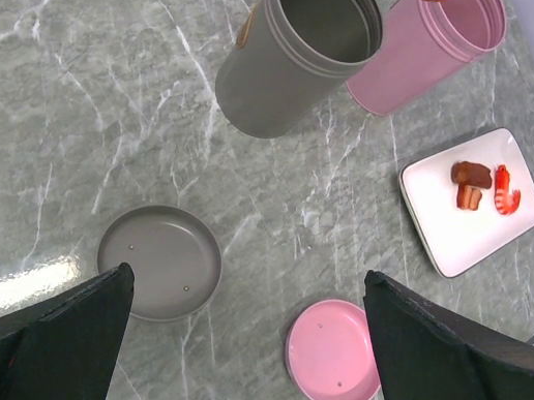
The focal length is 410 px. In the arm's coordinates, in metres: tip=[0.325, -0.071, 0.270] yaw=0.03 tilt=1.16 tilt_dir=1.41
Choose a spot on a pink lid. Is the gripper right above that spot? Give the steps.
Pink lid: at (330, 362)
Where the gripper would land: (149, 307)
Gap right in the picture ~ 0.194 m
Gap up in the picture ~ -0.052 m
Picture right, in the arm's axes = (cos(yaw), sin(yaw)) = (cos(0.03), sin(0.03)) = (1.000, 0.030)
Picture up, in the arm's axes = (-sin(yaw), cos(yaw)) = (-0.030, 1.000)
Move = gap right * picture right + gap up * picture up = 0.194 * (1.000, 0.030) + (-0.052) * (-0.030, 1.000) = (0.196, -0.046) m
New position = tip + move = (0.325, -0.071) + (0.196, -0.046) = (0.521, -0.117) m
Length of the move = sqrt(0.196**2 + (-0.046)**2) = 0.201 m
Lined up (within 0.02 m)? 0.201 >= 0.02, so no
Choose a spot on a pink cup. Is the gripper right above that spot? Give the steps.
Pink cup: at (434, 38)
Where the gripper would land: (149, 307)
Gap right in the picture ~ 0.242 m
Gap up in the picture ~ 0.271 m
Picture right, in the arm's axes = (cos(yaw), sin(yaw)) = (cos(0.03), sin(0.03)) = (1.000, 0.030)
Picture up, in the arm's axes = (-sin(yaw), cos(yaw)) = (-0.030, 1.000)
Move = gap right * picture right + gap up * picture up = 0.242 * (1.000, 0.030) + 0.271 * (-0.030, 1.000) = (0.234, 0.278) m
New position = tip + move = (0.325, -0.071) + (0.234, 0.278) = (0.559, 0.207) m
Length of the move = sqrt(0.234**2 + 0.278**2) = 0.363 m
Lined up (within 0.02 m)? 0.363 >= 0.02, so no
